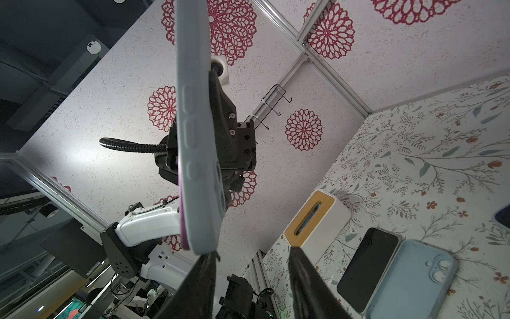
The phone case at x=409, y=295 is the target. How far do I shift sideways and vertically to align?
right 241 millimeters; down 213 millimeters

